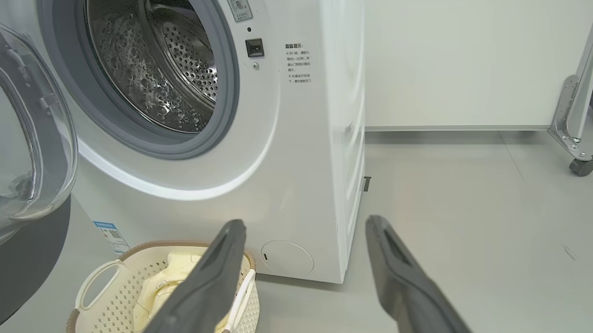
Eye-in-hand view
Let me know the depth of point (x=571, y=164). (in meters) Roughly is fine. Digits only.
0.83

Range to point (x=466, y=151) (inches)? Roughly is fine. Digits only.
39

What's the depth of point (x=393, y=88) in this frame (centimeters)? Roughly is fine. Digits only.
99

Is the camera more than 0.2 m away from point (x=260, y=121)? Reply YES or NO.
YES

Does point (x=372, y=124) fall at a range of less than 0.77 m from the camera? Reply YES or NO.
NO

